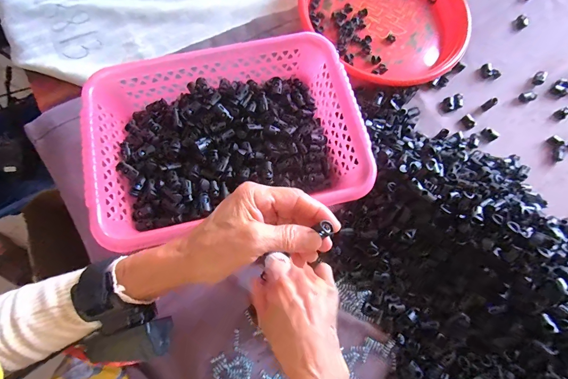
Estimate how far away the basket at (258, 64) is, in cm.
37.3
